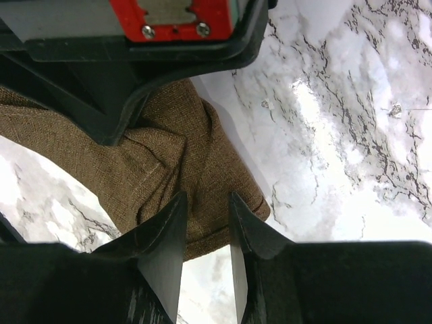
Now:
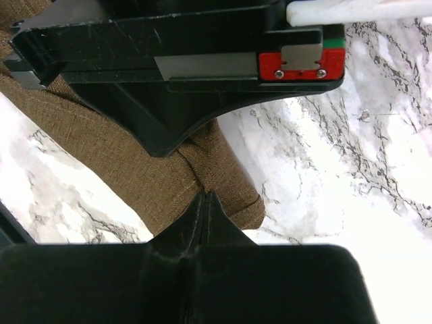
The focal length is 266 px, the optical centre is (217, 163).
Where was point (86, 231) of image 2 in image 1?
[77, 230]
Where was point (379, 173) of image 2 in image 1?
[407, 177]
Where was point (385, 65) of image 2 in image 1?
[425, 50]
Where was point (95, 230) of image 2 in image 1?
[88, 230]
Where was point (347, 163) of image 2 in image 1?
[372, 165]
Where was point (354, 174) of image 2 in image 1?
[378, 177]
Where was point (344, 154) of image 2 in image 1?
[369, 154]
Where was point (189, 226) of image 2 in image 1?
on the gripper
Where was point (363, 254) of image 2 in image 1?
hidden
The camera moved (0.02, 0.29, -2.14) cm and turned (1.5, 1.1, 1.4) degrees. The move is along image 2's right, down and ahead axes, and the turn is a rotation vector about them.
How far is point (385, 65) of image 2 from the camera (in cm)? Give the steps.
Same point in image 1: (425, 50)
Lens distortion: small
Corrected for the turn = (425, 50) rotated by (-1.5, -1.1, -1.4) degrees = (412, 55)
Parallax in x = 412 - 385 = 27 px
Pixels from centre = 412 - 217 = 195 px
Depth = (focal length * move right - pixels from centre * move ahead) / parallax = (266 * 0.02 - 195 * (-2.14)) / 27 = (5.32 - (-417.3)) / 27 = 422.62 / 27 = 15.7 cm
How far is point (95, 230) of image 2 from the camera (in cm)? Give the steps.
Same point in image 1: (88, 230)
Lens distortion: small
Corrected for the turn = (88, 230) rotated by (-1.5, -1.1, -1.4) degrees = (82, 241)
Parallax in x = 82 - 95 = -13 px
Pixels from centre = 82 - 217 = -135 px
Depth = (focal length * move right - pixels from centre * move ahead) / parallax = (266 * 0.02 - (-135) * (-2.14)) / (-13) = (5.32 - 288.9) / (-13) = -283.58 / (-13) = 21.8 cm
